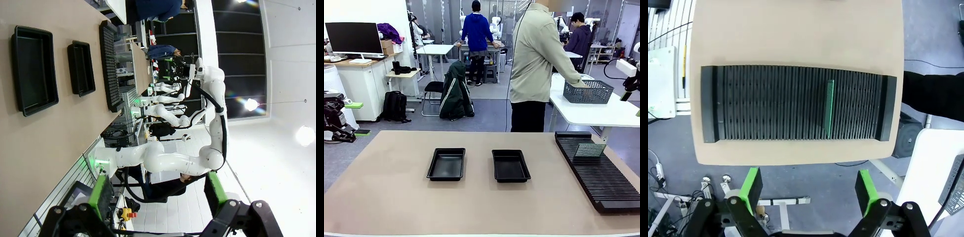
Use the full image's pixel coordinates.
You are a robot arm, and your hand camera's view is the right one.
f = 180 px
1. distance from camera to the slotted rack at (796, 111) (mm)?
Around 420 mm.
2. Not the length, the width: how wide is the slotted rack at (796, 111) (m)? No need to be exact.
About 0.18 m, judging by the image.
